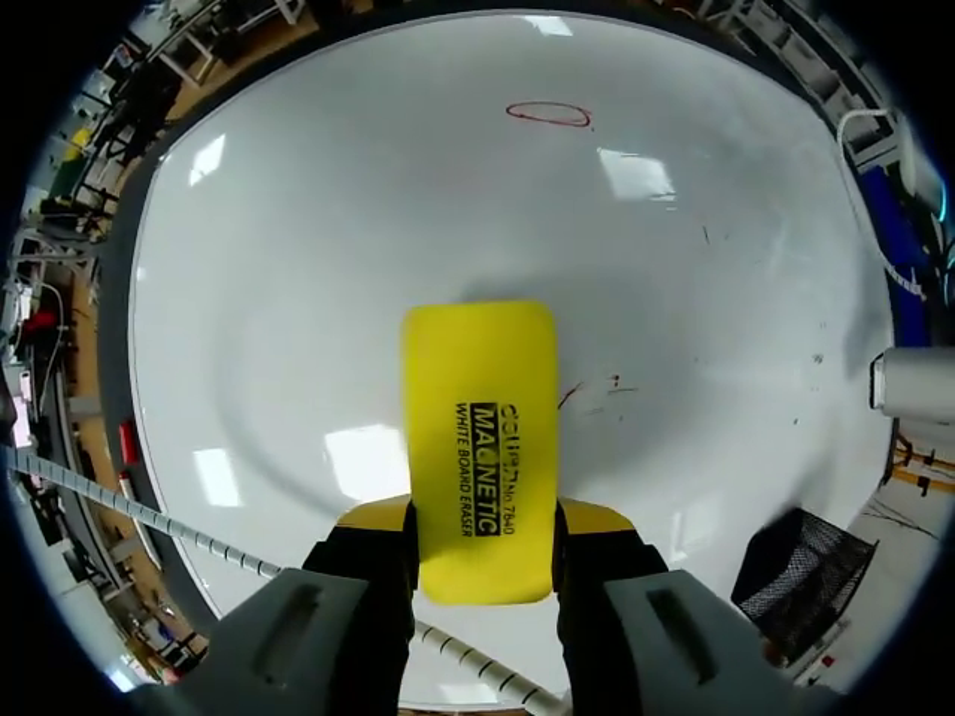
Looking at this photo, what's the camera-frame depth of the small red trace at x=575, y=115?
0.135 m

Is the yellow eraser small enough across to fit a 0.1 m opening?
Yes

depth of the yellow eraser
0.090 m

